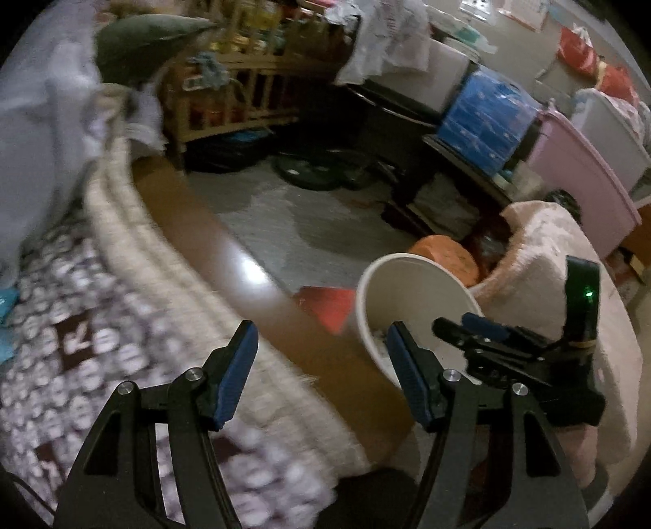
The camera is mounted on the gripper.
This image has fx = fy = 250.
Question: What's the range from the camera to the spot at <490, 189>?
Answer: Its depth is about 69.5 cm.

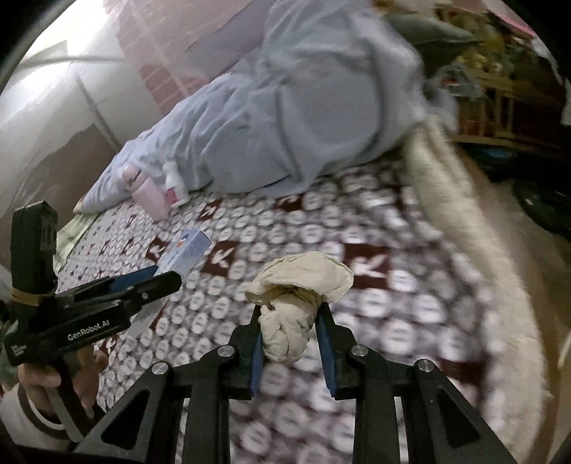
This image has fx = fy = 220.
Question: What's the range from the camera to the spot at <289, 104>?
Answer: Its depth is about 22.8 cm.

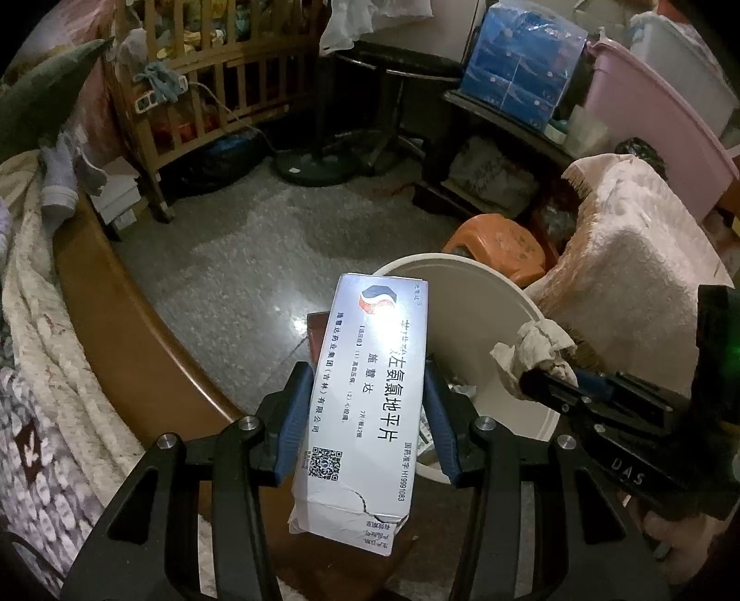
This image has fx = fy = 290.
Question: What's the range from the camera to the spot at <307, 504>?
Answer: Its depth is about 8.6 cm.

